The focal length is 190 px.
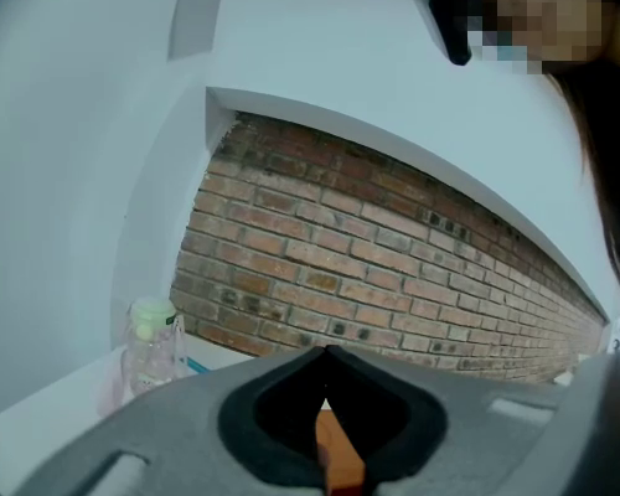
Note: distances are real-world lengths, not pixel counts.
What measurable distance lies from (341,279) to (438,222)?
0.384 metres

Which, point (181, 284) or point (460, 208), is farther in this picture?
point (460, 208)

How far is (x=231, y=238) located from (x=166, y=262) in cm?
19.7

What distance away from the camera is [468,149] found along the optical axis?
0.409 m

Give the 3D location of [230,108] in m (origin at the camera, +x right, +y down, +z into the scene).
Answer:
(-0.242, -0.413, 0.470)

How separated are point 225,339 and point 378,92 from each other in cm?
80.6

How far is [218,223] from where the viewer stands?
0.511 metres

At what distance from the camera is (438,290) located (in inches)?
20.85

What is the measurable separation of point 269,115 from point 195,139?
214mm

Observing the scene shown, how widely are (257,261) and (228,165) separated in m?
0.299

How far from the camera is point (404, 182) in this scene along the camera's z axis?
1.788ft

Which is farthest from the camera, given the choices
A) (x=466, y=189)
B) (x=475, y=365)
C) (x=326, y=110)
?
(x=475, y=365)

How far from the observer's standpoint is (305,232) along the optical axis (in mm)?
521

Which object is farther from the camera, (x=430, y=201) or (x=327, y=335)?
(x=430, y=201)

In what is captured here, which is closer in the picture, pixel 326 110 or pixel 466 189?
pixel 326 110

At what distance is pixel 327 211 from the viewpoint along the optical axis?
0.528 meters

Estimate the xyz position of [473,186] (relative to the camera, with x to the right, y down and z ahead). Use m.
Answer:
(0.490, -0.196, 0.439)

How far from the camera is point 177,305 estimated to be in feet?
1.609

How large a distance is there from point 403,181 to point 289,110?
0.399 m

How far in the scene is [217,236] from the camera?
0.509 metres

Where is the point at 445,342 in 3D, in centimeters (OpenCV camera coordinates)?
(47.9, 33.7, 51.9)

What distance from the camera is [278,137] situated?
534 mm

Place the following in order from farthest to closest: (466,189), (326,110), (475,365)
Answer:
(475,365) → (466,189) → (326,110)
